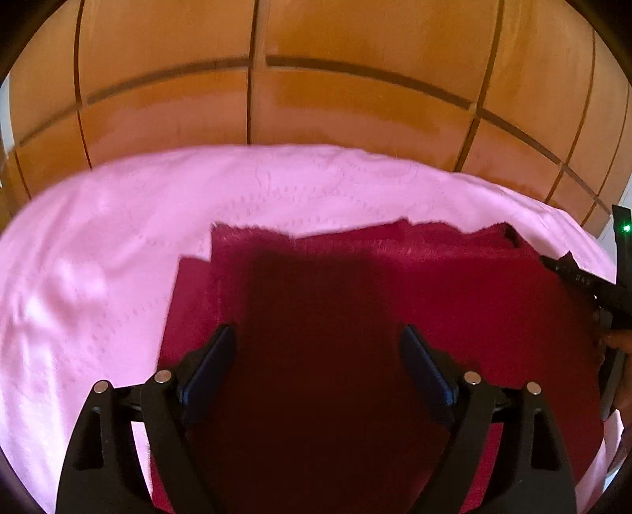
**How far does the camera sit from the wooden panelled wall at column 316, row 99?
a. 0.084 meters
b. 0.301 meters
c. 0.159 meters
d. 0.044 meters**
b. 0.301 meters

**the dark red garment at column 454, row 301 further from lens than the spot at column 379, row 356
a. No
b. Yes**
b. Yes

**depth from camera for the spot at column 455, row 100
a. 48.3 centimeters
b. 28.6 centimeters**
b. 28.6 centimeters

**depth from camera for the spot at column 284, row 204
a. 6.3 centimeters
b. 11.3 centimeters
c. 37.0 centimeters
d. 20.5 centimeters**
d. 20.5 centimeters

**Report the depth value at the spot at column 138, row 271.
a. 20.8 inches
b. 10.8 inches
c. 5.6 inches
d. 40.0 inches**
c. 5.6 inches

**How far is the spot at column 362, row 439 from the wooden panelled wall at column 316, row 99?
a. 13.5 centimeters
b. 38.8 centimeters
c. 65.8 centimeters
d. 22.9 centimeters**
b. 38.8 centimeters

